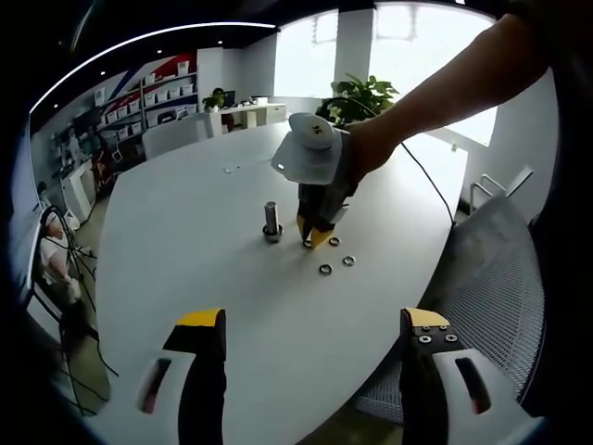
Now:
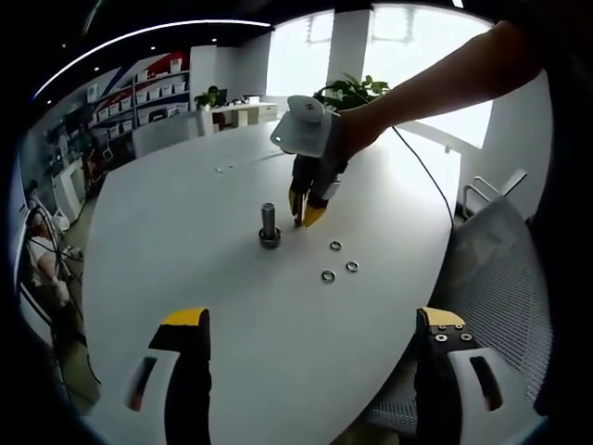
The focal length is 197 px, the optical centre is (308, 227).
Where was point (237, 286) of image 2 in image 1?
[241, 278]
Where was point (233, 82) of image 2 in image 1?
[241, 83]
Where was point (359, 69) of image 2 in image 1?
[364, 69]
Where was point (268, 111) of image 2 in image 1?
[276, 112]
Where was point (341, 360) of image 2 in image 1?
[333, 347]
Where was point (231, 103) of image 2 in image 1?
[239, 104]
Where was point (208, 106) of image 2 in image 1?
[216, 107]
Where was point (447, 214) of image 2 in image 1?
[447, 216]
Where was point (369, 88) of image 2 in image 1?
[373, 88]
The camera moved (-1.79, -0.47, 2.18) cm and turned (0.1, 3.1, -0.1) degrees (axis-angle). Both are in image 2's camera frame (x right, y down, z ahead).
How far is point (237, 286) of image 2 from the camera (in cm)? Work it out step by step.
Match in image 1: (241, 278)
Lens distortion: small
Without the rotation = (241, 278) rotated by (-0.1, -3.1, 0.1) degrees = (229, 279)
Shift in x = 229 - 237 = -8 px, too small to triangulate
Estimated depth ≈ 24.1 cm
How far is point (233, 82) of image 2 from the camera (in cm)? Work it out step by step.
Match in image 1: (241, 83)
Lens distortion: too large to triangulate
Estimated depth ≈ 367.6 cm
